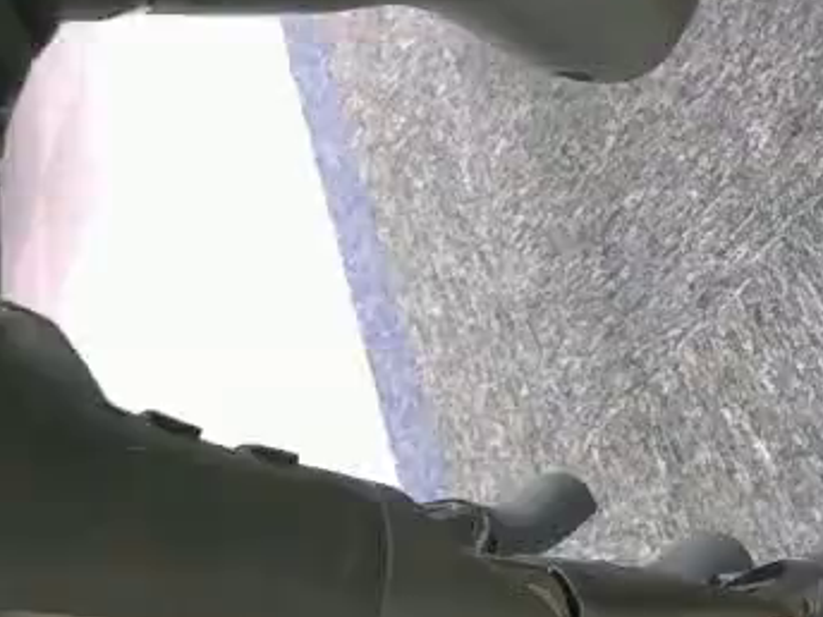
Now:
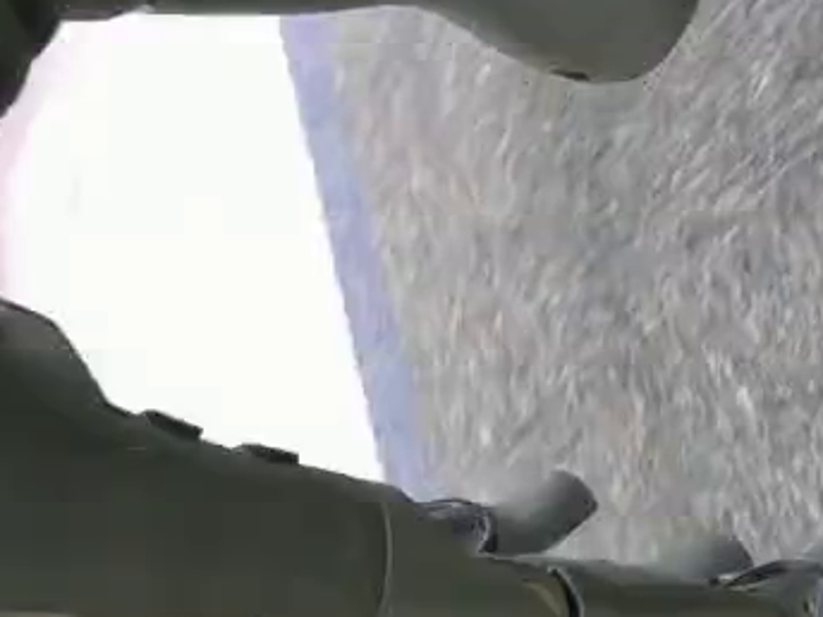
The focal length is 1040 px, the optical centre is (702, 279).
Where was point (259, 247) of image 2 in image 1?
[296, 334]
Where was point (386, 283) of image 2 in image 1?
[416, 361]
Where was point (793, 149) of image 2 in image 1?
[795, 202]
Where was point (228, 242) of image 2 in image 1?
[267, 332]
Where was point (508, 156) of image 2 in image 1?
[526, 229]
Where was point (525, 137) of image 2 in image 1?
[541, 209]
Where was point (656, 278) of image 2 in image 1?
[672, 338]
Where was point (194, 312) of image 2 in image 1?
[237, 401]
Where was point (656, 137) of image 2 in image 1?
[665, 200]
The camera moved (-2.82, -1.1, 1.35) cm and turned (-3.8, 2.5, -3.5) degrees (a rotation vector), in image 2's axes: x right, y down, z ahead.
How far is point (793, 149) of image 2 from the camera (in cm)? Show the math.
Same point in image 1: (795, 202)
Lens distortion: small
Without the rotation = (795, 202) rotated by (3.8, -2.5, 3.5) degrees = (757, 137)
Disparity in x = 757 − 793 = -36 px
Pixels from centre = 757 − 702 = 55 px
Depth = (focal length × move right − pixels from centre × move ahead) ÷ disparity = (1040 × (-2.82) − 55 × 1.35) ÷ (-36) = (-2932.8 − 74.25) ÷ (-36) = -3007.05 ÷ (-36) = 83.5 cm
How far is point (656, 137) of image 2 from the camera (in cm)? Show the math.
Same point in image 1: (665, 200)
Lens distortion: small
Without the rotation = (665, 200) rotated by (3.8, -2.5, 3.5) degrees = (626, 126)
Disparity in x = 626 − 656 = -30 px
Pixels from centre = 626 − 702 = -76 px
Depth = (focal length × move right − pixels from centre × move ahead) ÷ disparity = (1040 × (-2.82) − (-76) × 1.35) ÷ (-30) = (-2932.8 − (-102.6)) ÷ (-30) = -2830.2 ÷ (-30) = 94.3 cm
